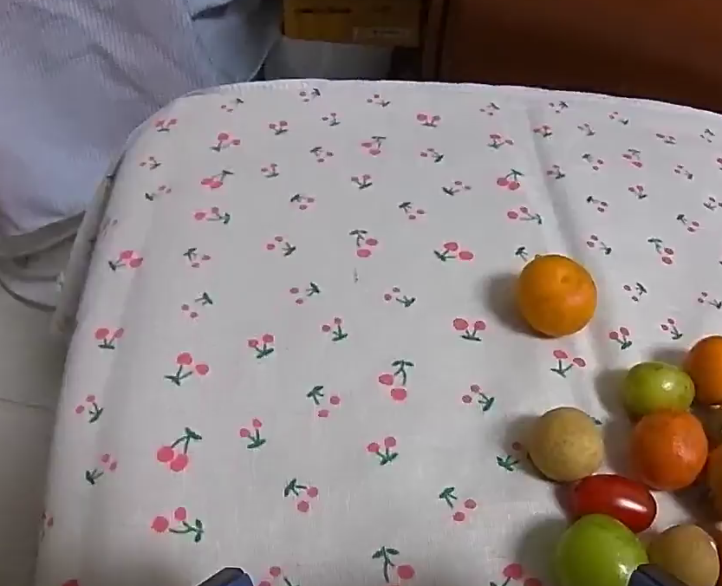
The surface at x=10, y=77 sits 50 cm from the camera.
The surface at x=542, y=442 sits 22 cm from the camera.
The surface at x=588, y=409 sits 24 cm from the camera.
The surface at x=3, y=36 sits 48 cm from the camera.
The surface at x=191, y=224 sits 31 cm from the camera.
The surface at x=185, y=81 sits 56 cm from the camera.
